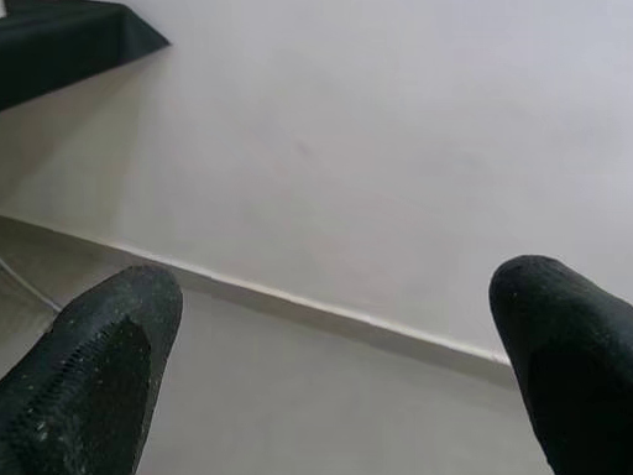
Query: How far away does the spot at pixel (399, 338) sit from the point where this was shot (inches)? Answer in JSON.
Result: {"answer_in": 41.8}
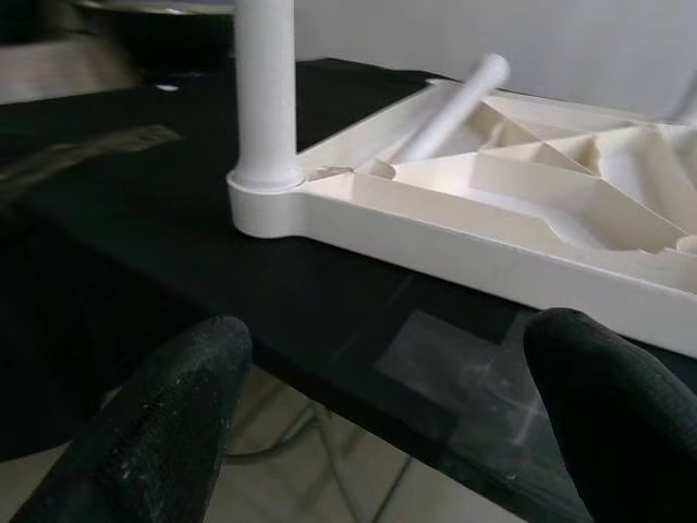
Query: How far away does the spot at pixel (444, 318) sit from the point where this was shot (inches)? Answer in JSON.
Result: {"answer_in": 11.0}
